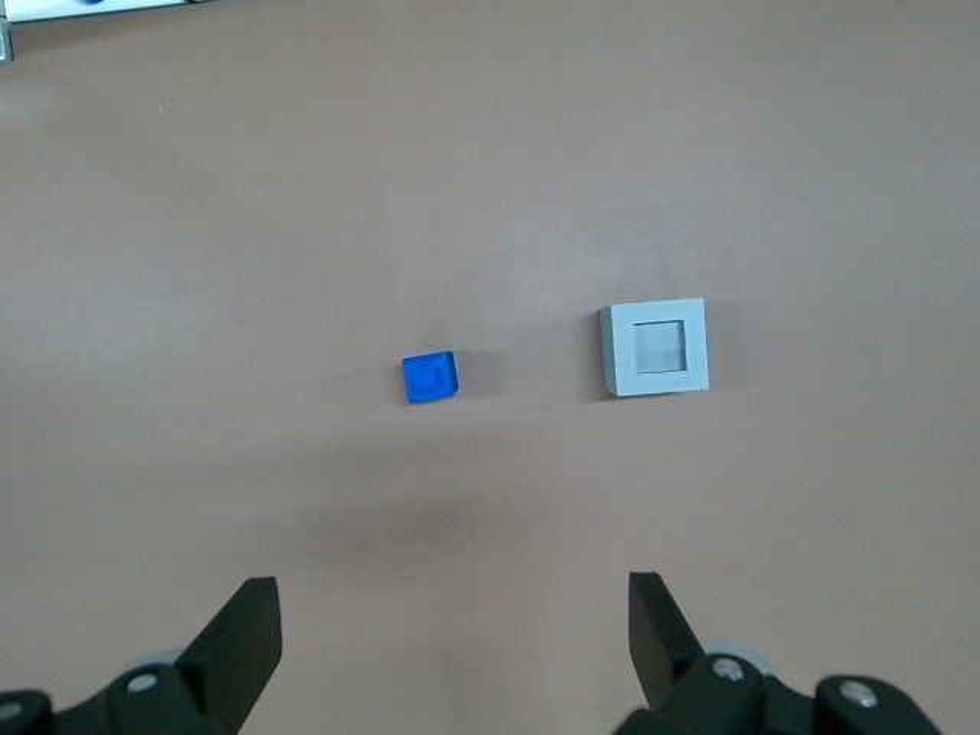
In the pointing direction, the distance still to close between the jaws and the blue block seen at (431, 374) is 44 centimetres.
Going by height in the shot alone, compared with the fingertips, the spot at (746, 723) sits lower.
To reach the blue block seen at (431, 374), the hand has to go left.
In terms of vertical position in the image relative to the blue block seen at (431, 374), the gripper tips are further down.
